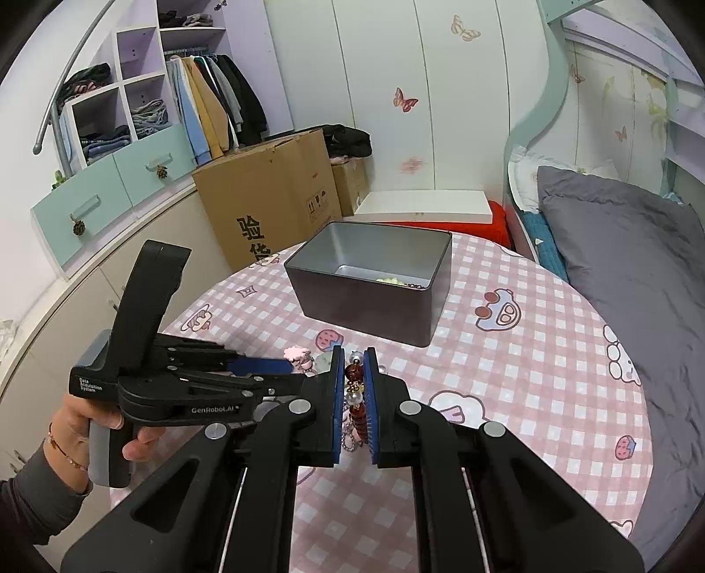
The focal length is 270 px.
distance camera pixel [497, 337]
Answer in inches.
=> 8.8 inches.
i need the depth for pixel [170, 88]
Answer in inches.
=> 28.9 inches.
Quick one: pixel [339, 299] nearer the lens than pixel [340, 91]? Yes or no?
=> Yes.
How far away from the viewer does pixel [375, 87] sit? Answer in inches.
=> 42.0 inches.
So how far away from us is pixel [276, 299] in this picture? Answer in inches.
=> 12.8 inches.
